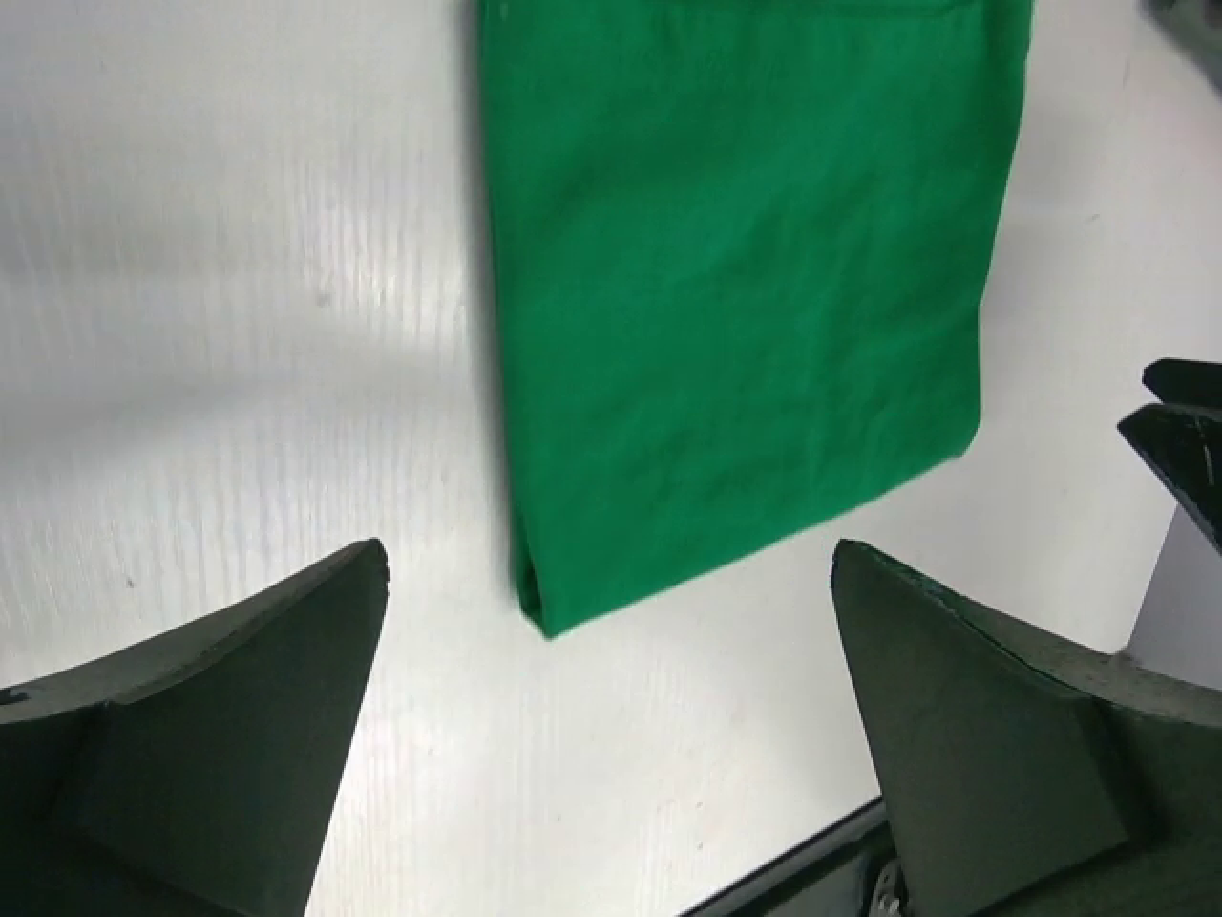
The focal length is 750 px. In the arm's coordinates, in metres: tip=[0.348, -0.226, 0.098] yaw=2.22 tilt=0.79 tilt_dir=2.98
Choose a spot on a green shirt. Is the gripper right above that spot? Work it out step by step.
Green shirt: pixel (745, 287)
Where the gripper would land: (425, 449)
Gap right in the picture: about 0.108 m
Gap up in the picture: about 0.038 m
Picture right, in the arm's axes = (cos(yaw), sin(yaw)) = (cos(2.22), sin(2.22)) = (-0.605, 0.797)
Picture up, in the arm's axes = (-sin(yaw), cos(yaw)) = (-0.797, -0.605)
Move = gap right * picture right + gap up * picture up = 0.108 * (-0.605, 0.797) + 0.038 * (-0.797, -0.605) = (-0.096, 0.063) m
Goal = tip + move = (0.348, -0.226) + (-0.096, 0.063) = (0.252, -0.163) m
Length of the move = sqrt((-0.096)^2 + 0.063^2) = 0.115 m
Lined up (within 0.02 m)? 0.115 >= 0.02, so no
